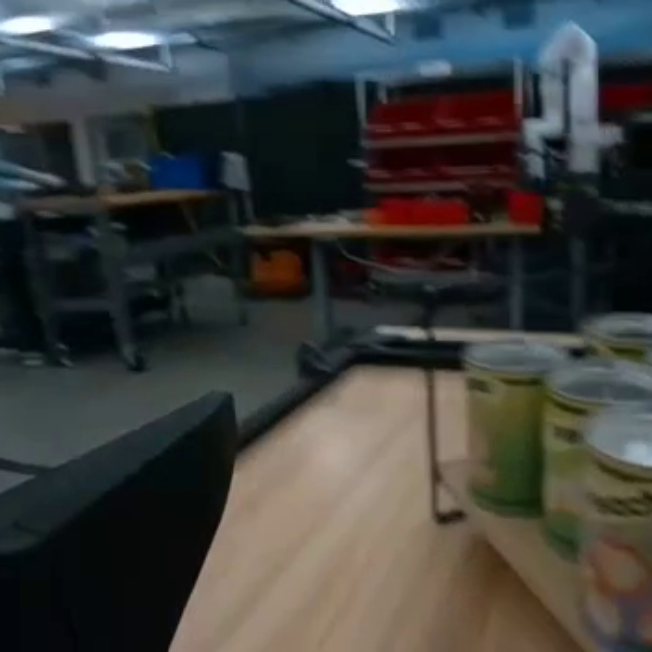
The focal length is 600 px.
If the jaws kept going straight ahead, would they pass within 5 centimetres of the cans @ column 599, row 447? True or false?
False
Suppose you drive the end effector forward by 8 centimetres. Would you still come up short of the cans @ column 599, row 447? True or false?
True
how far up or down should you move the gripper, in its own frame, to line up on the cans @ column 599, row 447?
8.3 centimetres down
